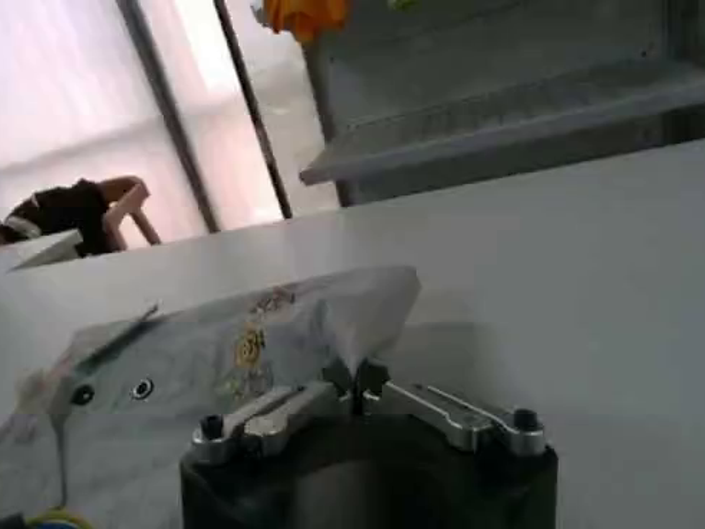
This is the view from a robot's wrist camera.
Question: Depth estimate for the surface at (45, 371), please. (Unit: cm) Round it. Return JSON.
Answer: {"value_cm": 37}

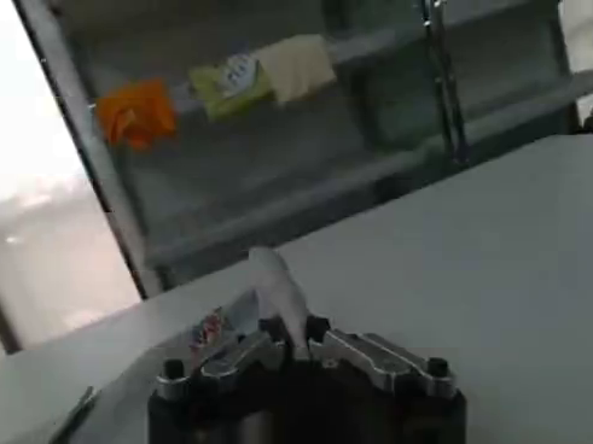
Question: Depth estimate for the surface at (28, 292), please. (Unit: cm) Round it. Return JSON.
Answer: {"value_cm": 153}

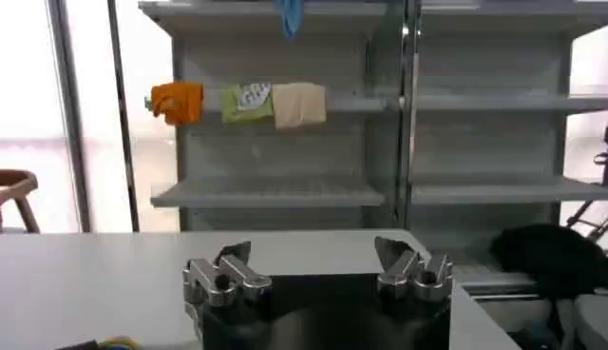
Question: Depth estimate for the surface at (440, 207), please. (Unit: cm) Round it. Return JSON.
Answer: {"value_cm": 159}

